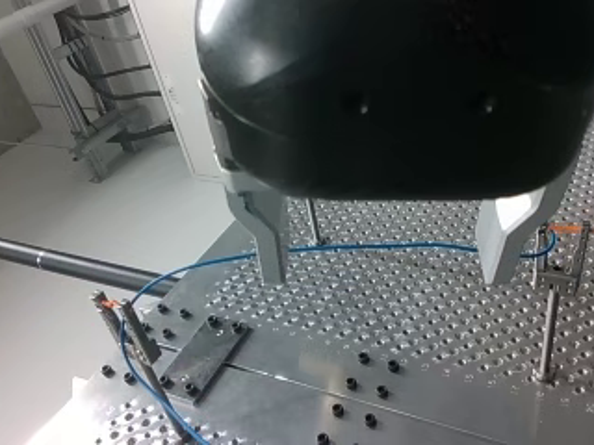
Between the spot at pixel <327, 340> and the spot at pixel <182, 97>, the one more in the foreground is the spot at pixel <327, 340>.
From the lens, the spot at pixel <140, 91> is about 2.43m away.
With the spot at pixel <470, 421> set to zero depth, the spot at pixel <245, 280> sits at 0.20m.
The spot at pixel <106, 127> lies at roughly 2.40m from the camera.
The depth at the spot at pixel <108, 147> is 2.53m.
Measured in 3D, the distance from the spot at pixel <108, 147> to the spot at pixel <140, 91> is 0.29m.
